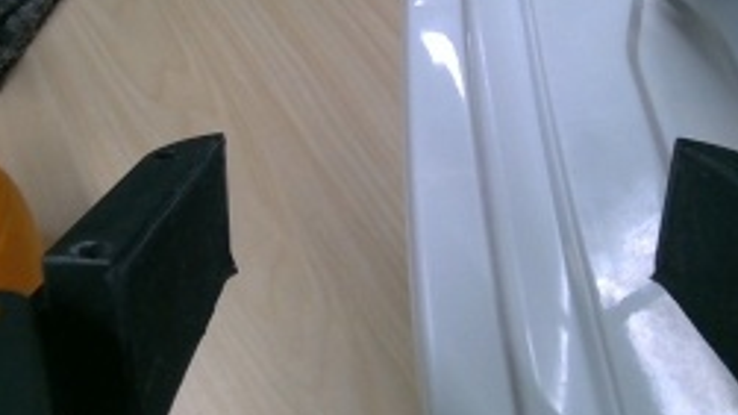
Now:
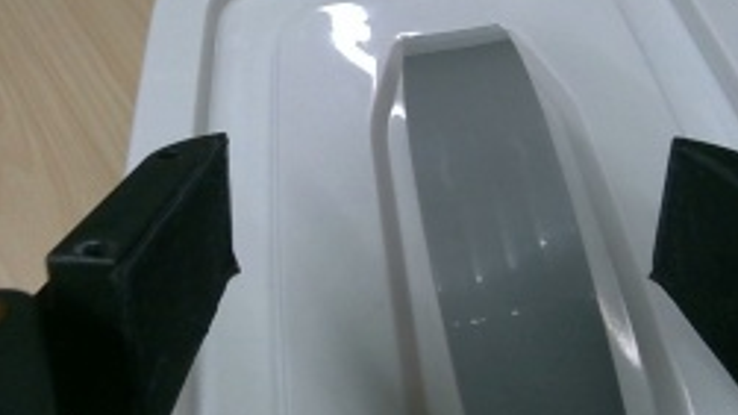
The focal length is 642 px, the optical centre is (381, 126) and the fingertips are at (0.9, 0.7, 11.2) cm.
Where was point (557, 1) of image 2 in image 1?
out of view
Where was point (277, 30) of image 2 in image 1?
out of view
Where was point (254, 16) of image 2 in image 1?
out of view
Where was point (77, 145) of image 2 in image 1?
[256, 96]
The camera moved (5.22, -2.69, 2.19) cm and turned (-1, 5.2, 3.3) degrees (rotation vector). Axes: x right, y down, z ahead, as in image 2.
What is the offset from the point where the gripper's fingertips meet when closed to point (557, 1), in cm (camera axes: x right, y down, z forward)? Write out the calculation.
Same point in image 1: out of view, so can't triangulate
Estimated depth ~ 19.6 cm
Right of the camera = (x - centre x) * depth / focal length = (557 - 381) * 19.6 / 642 = 5.4 cm
Down from the camera = (y - centre y) * depth / focal length = (1 - 126) * 19.6 / 642 = -3.8 cm
Offset = (right, down, depth) - fingertips = (5.4, -3.8, 19.6) - (0.9, 0.7, 11.2) = (4.5, -4.5, 8.4) cm
Between the fingers? no
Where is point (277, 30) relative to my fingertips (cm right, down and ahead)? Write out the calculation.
Same point in image 1: out of view, so can't triangulate
Estimated depth ~ 18.8 cm
Right of the camera = (x - centre x) * depth / focal length = (277 - 381) * 18.8 / 642 = -3.0 cm
Down from the camera = (y - centre y) * depth / focal length = (30 - 126) * 18.8 / 642 = -2.8 cm
Offset = (right, down, depth) - fingertips = (-3.0, -2.8, 18.8) - (0.9, 0.7, 11.2) = (-3.9, -3.5, 7.6) cm
Between the fingers? no
